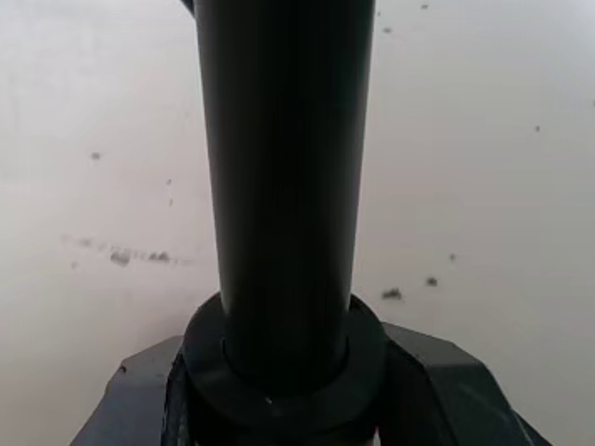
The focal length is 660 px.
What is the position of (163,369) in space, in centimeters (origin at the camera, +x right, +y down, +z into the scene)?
(-1.7, 1.8, 7.9)

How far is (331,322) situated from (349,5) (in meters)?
0.034

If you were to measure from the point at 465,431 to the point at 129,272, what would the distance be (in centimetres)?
8.2

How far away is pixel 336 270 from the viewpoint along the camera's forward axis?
7.3 cm

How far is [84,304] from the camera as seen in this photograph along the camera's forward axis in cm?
12.4

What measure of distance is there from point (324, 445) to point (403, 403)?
11 mm

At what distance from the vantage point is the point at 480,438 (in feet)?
0.222

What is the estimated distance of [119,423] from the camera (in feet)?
0.224

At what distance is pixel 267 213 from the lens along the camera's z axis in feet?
0.222

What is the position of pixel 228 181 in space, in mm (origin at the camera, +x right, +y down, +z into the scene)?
(-7, -4, 68)

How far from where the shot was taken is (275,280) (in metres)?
0.072

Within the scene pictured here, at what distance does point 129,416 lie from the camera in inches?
2.74

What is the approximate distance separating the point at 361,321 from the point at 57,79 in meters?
0.133

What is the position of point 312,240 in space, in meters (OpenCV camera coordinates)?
(0.001, 0.002, 0.069)

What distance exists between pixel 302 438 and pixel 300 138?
3.5 cm

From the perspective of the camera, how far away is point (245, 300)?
75 mm

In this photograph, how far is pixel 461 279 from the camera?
13.3 cm
